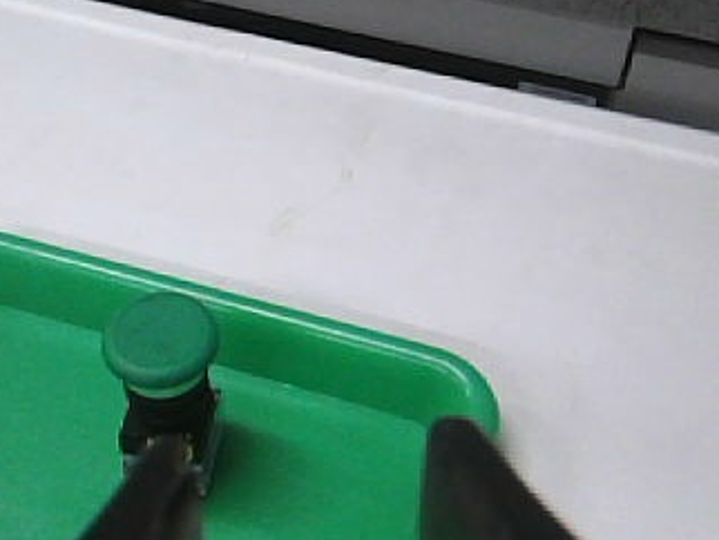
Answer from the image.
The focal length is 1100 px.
shallower of point 590,396 and point 396,146 ... Point 590,396.
depth at point 353,244 ... 19 inches.
sensor-to-point 213,331 distance ... 14 inches.
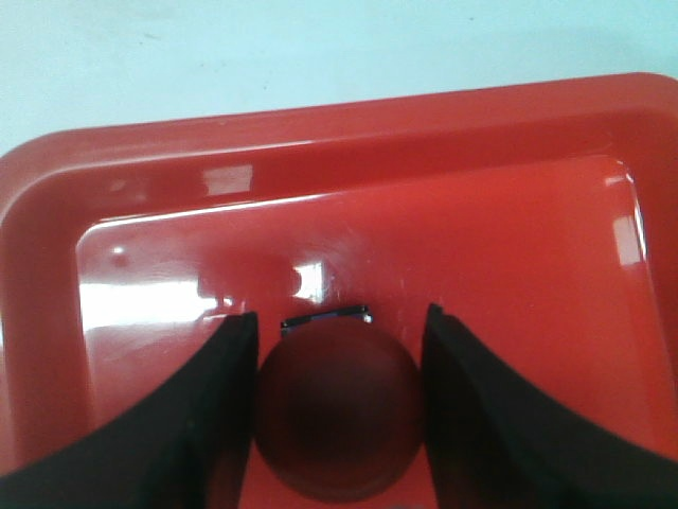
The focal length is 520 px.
shallower of point 144,136 and point 658,92 ... Point 144,136.
depth at point 221,144 ... 7 inches.
sensor-to-point 58,375 distance ... 7 inches.
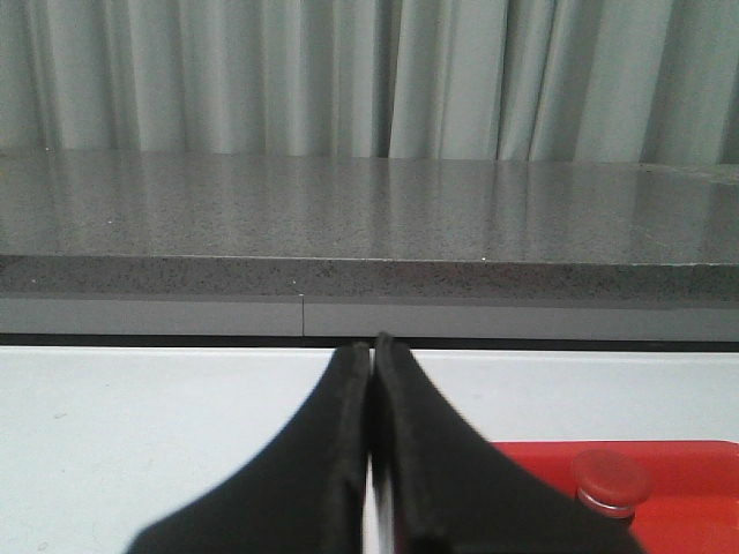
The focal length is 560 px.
shallower of point 44,508 and point 457,103 ... Point 44,508.
depth at point 676,431 ... 18 inches.
sensor-to-point 622,99 distance ... 40 inches.
